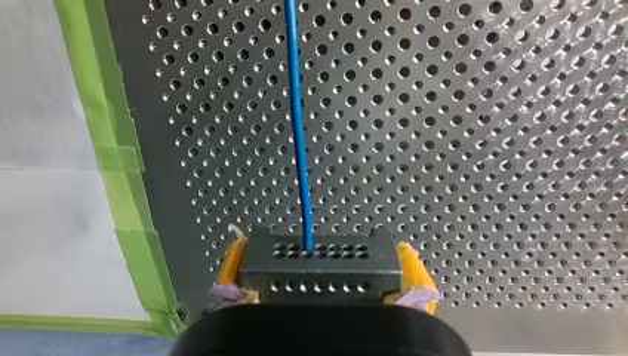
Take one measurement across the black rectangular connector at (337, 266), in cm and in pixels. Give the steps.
Physical size ≈ 4.0 cm
Edges: (242, 263), (400, 268)
Size in pixels = √((400 - 242)² + (268 - 263)²) = 158 px
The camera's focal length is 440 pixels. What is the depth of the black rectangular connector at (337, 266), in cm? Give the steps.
Distance from the camera = focal length × physical size / size in pixels = 440 × 4.0 / 158 = 11.1 cm
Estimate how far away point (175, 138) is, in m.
0.384
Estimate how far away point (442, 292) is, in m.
0.434
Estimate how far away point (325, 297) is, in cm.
11.4
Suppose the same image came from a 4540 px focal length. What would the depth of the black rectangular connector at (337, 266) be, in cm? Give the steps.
Distance from the camera = focal length × physical size / size in pixels = 4540 × 4.0 / 158 = 114.9 cm
